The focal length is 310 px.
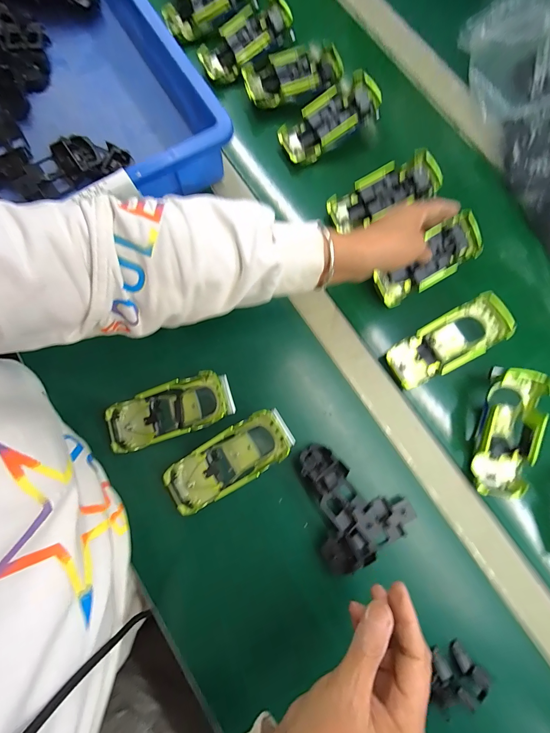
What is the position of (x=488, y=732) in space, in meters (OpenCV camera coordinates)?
(0.234, 0.402, 0.341)

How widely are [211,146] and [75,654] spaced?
0.444 meters

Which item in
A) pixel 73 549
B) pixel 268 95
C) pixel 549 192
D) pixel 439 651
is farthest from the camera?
pixel 268 95

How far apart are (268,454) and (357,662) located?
16.8 cm

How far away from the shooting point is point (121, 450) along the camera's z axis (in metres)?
0.325

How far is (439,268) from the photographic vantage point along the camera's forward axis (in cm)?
37.3

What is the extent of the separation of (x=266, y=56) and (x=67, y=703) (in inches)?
26.66

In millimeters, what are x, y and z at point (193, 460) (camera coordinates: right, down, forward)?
(-87, 100, 330)

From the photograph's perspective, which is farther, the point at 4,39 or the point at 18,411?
the point at 4,39

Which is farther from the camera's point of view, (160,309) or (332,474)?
(332,474)

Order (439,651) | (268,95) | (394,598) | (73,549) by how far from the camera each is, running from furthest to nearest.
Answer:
1. (268,95)
2. (439,651)
3. (394,598)
4. (73,549)

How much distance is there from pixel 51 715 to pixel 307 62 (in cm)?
67.8

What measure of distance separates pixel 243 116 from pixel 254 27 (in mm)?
100

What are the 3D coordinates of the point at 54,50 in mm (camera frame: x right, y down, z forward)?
(-309, -444, 434)

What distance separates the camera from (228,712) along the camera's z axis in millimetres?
300

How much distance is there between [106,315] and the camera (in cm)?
23.8

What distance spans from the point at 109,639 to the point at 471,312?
1.510 ft

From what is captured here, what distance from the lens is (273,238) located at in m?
0.261

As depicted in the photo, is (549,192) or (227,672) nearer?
(227,672)

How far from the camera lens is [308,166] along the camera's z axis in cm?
42.8

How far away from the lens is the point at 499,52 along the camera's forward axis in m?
0.438

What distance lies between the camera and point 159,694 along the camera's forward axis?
0.595 meters

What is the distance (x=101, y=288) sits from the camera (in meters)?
0.219
